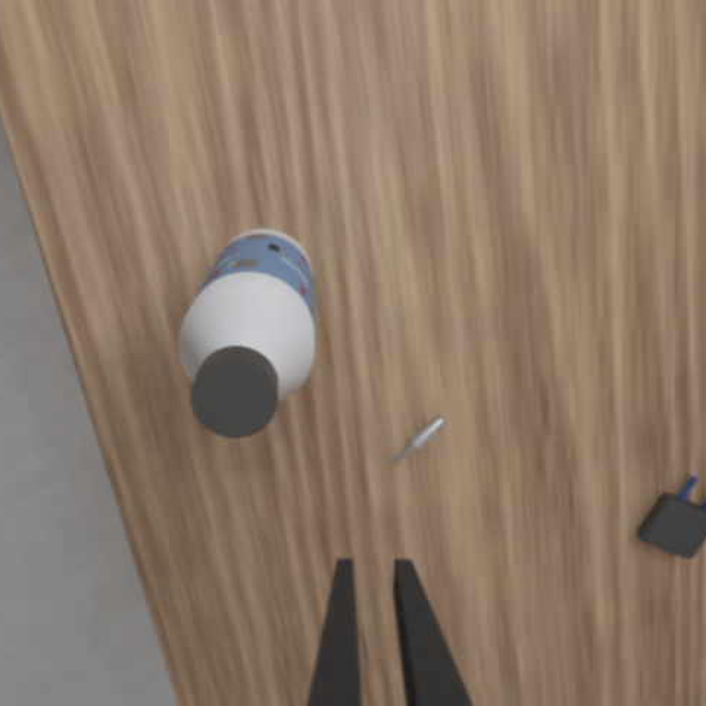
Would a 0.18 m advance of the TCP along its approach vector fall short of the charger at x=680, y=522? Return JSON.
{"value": true}
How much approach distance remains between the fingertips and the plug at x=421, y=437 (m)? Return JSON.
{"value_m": 0.281}
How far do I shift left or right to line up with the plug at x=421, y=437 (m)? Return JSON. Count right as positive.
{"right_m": 0.050}
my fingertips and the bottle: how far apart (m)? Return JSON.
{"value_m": 0.148}
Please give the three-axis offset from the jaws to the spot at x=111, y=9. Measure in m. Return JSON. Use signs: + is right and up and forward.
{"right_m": -0.117, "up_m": 0.112, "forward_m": 0.293}
